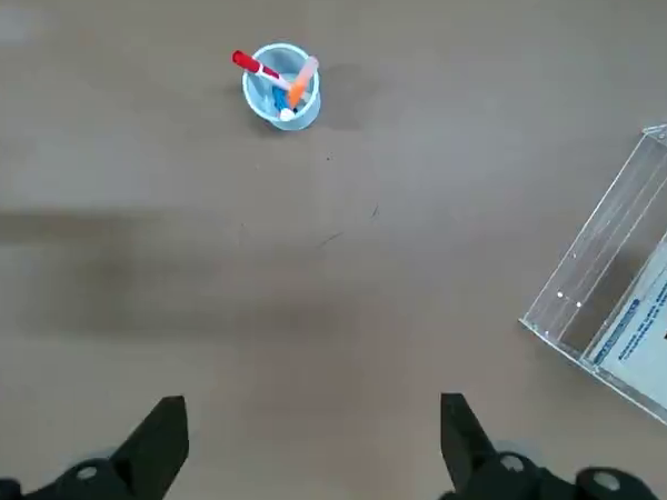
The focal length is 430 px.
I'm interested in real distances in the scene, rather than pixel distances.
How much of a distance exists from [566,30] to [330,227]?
415 millimetres

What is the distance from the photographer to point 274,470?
0.67 m

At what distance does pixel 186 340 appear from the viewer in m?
0.65

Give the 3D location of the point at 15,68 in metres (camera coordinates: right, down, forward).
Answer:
(-0.460, -0.263, 0.625)

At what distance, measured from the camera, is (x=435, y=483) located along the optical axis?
0.65 m

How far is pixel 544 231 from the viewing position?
0.60 m

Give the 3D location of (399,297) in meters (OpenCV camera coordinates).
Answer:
(0.096, 0.068, 0.624)

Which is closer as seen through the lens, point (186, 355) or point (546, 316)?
point (546, 316)

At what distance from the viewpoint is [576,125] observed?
578mm

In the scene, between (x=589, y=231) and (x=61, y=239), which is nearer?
(x=589, y=231)

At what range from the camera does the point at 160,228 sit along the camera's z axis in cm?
63.6

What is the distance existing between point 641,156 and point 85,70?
79.1cm

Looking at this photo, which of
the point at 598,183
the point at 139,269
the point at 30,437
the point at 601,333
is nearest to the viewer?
the point at 601,333

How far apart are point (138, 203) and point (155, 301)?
0.15 meters

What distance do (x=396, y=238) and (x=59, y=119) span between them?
51.9cm

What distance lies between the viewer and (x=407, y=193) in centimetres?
60.6

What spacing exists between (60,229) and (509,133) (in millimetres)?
667

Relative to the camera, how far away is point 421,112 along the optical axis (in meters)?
0.59

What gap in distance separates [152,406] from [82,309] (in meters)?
0.18

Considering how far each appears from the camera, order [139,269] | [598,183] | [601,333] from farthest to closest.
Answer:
[139,269] > [598,183] > [601,333]

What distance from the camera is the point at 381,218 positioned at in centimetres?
61.2

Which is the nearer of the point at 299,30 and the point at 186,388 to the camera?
the point at 299,30

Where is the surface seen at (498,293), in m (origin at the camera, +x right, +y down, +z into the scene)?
(0.237, 0.063, 0.613)
